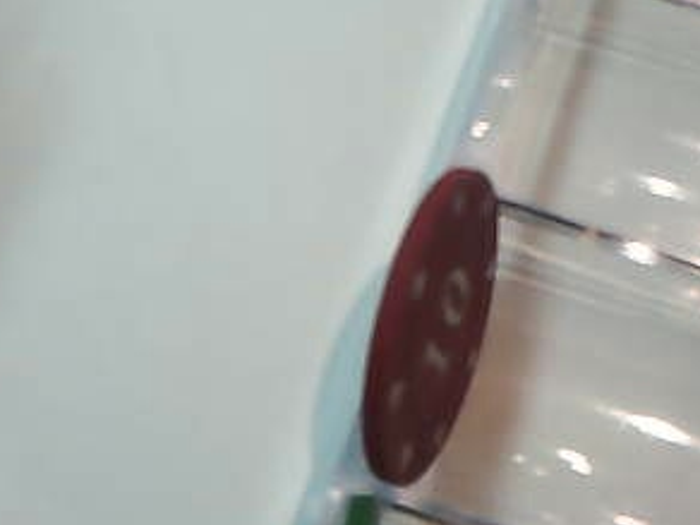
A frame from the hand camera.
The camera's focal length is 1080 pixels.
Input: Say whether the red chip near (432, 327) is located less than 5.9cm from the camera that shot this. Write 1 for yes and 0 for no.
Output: 0
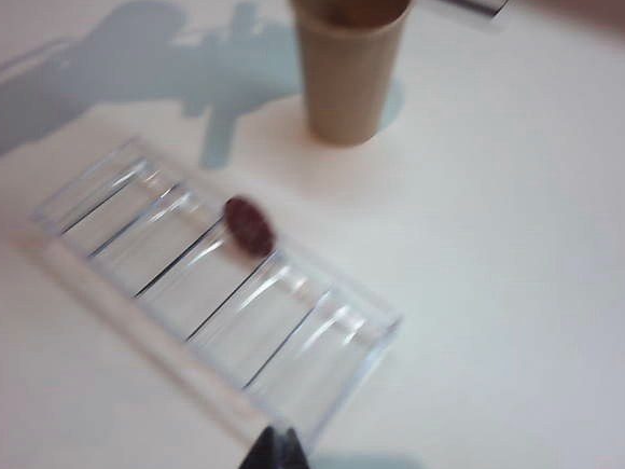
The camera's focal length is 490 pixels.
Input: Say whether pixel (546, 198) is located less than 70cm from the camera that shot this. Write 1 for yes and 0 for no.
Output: 1
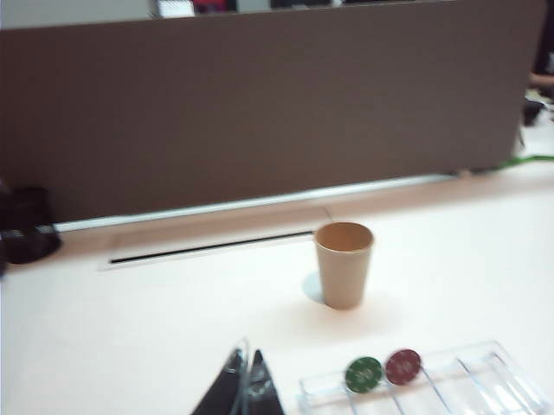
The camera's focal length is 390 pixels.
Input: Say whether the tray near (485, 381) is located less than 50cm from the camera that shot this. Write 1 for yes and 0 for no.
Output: 1
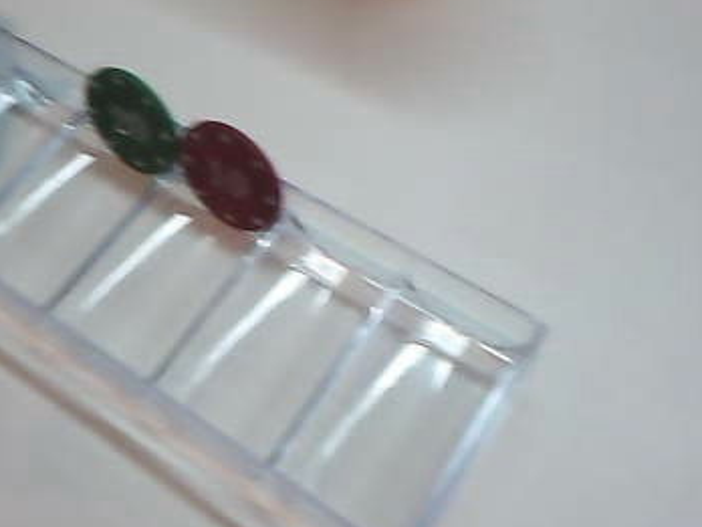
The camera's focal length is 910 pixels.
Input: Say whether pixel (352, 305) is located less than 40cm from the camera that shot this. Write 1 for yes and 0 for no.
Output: 1
